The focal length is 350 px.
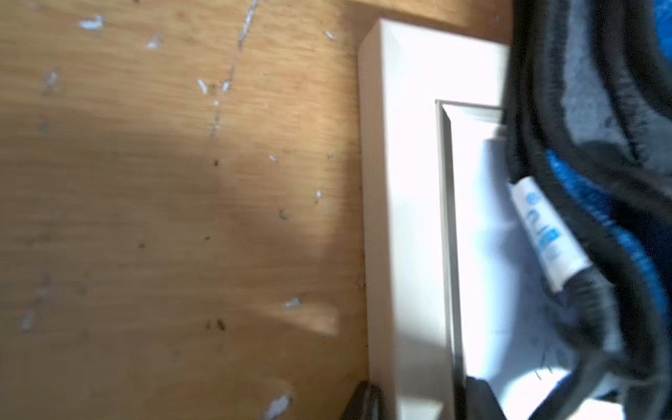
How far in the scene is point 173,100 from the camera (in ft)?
0.306

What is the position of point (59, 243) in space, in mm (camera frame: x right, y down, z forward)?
(-56, 6, 89)

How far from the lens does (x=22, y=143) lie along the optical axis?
0.088 m

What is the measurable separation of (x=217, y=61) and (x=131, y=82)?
0.019 meters

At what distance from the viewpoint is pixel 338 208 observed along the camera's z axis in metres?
0.101

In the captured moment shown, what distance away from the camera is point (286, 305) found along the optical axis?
97 millimetres

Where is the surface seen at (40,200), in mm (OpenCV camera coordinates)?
(-59, -2, 88)

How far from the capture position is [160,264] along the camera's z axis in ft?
0.302

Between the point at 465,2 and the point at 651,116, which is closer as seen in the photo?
the point at 651,116

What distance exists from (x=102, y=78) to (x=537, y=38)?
0.339 feet

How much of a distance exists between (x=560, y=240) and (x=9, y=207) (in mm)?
121

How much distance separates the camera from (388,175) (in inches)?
3.34

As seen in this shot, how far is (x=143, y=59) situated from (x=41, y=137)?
0.025m

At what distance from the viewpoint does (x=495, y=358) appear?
91mm

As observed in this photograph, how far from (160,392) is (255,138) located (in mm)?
59

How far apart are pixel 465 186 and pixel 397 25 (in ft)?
0.142

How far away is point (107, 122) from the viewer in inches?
3.57

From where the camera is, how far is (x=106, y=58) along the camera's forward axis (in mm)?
91

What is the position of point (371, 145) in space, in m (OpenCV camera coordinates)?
(0.010, -0.016, 0.093)

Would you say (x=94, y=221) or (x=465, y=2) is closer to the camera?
(x=94, y=221)

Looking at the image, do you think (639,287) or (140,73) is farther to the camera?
(140,73)
